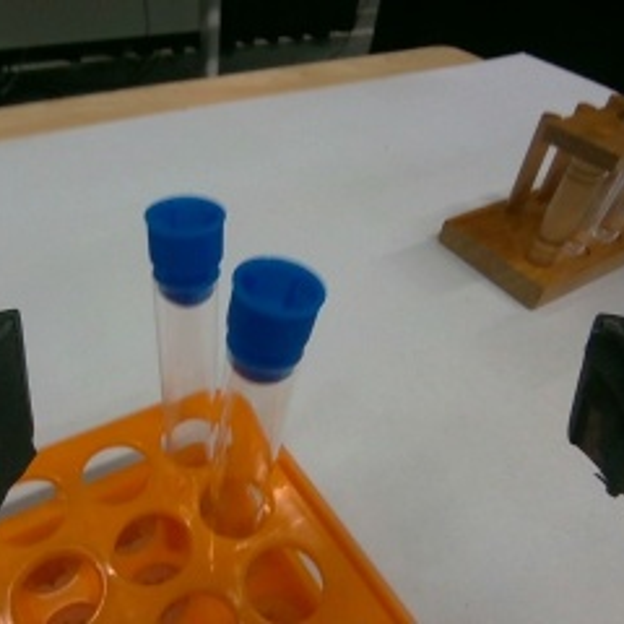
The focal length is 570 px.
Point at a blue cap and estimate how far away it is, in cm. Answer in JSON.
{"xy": [279, 292], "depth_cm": 9.9}
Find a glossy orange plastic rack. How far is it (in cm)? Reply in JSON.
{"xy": [107, 552], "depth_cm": 13.1}
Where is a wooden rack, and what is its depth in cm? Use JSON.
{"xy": [521, 240], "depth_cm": 30.5}
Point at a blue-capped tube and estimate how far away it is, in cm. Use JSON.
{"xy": [183, 217], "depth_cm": 11.7}
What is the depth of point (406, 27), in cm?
141.4
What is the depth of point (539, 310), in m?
0.286
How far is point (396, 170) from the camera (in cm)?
38.5
